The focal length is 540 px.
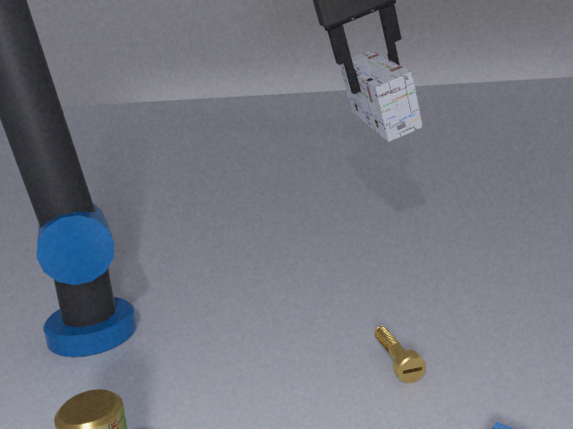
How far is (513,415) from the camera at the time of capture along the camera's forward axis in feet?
1.95

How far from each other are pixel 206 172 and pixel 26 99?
3.911 ft

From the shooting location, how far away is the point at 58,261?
725 millimetres

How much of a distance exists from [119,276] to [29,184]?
0.36 metres

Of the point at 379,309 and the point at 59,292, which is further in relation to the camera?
the point at 379,309

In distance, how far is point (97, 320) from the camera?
0.78 metres

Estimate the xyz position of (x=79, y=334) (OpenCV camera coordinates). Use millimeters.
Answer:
(-291, 169, 757)

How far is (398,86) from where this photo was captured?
32.39 inches

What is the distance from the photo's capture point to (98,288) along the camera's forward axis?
2.545ft

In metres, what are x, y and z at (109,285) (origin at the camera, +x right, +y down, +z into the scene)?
(-0.262, 0.106, 0.800)

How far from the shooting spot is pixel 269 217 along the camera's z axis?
1337 mm

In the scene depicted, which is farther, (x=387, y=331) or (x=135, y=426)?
(x=387, y=331)

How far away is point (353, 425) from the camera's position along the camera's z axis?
594mm

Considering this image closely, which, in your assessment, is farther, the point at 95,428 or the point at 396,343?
the point at 396,343

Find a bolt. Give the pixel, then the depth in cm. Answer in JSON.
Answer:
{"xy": [404, 359], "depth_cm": 65.0}

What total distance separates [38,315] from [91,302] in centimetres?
18.8

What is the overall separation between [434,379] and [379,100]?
41.6cm

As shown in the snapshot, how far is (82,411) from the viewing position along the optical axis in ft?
1.43

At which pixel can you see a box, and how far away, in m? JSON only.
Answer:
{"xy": [384, 96], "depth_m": 0.824}
